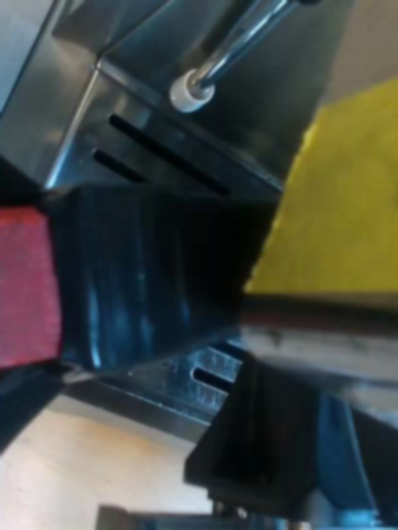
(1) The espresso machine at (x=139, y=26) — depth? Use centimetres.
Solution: About 21.8 centimetres from the camera.
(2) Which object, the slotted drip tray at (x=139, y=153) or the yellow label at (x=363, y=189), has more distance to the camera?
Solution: The slotted drip tray.
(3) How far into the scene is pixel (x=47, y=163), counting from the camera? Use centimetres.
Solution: 22.7 centimetres or so.
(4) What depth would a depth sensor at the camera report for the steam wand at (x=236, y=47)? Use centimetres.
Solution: That's 20.0 centimetres.
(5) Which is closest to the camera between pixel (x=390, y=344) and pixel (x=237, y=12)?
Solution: It looks like pixel (x=390, y=344) is nearer.
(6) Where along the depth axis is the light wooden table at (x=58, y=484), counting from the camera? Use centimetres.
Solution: Around 28.9 centimetres.
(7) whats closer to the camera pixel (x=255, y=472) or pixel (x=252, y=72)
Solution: Pixel (x=255, y=472) is the nearer one.
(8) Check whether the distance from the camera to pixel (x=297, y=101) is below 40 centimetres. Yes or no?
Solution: yes
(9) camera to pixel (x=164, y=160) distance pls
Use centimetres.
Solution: Around 25.2 centimetres.
